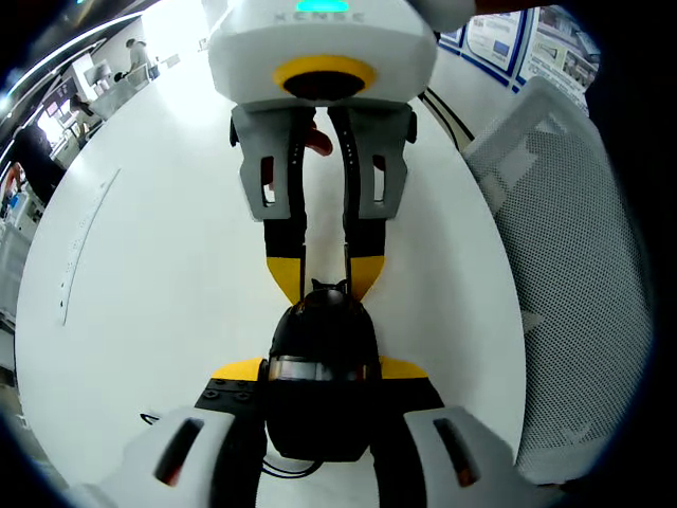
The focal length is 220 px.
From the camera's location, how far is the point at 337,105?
86 mm

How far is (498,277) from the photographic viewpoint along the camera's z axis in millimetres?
171

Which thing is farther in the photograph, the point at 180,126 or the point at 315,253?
the point at 180,126

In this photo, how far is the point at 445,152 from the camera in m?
0.245

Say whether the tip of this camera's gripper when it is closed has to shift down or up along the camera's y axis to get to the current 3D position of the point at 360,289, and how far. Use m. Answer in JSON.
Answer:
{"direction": "up", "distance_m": 0.039}

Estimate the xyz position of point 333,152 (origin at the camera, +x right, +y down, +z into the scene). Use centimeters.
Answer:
(0.5, -12.0, 23.4)

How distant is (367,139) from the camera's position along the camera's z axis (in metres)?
0.097

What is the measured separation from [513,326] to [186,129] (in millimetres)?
526

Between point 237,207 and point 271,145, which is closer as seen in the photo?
point 271,145

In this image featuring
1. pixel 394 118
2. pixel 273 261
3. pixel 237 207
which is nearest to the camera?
pixel 394 118

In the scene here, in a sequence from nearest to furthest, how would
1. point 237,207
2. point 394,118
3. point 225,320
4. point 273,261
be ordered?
point 394,118 < point 273,261 < point 225,320 < point 237,207

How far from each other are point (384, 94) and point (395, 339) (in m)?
0.149

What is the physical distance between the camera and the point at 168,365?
0.134 m

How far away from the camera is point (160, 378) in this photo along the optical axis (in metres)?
0.128

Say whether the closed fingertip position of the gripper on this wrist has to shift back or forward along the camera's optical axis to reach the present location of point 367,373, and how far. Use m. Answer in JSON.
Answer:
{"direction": "back", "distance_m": 0.042}

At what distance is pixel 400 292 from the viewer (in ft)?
0.543

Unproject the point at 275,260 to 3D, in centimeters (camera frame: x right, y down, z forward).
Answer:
(-3.2, 0.1, 13.0)

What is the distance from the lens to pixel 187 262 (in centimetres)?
17.3

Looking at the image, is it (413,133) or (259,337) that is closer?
(413,133)

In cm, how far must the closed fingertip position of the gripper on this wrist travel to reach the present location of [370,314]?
5.4

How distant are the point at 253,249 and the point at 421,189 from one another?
0.175m

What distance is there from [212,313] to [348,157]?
0.487 feet

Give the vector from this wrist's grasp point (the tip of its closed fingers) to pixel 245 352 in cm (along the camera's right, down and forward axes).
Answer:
(-6.4, 1.0, 2.8)

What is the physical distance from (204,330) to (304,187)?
0.157 meters

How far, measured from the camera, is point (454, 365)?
0.140 meters

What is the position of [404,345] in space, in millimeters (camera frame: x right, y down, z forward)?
(55, 64, 148)

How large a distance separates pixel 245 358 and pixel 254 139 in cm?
14.2
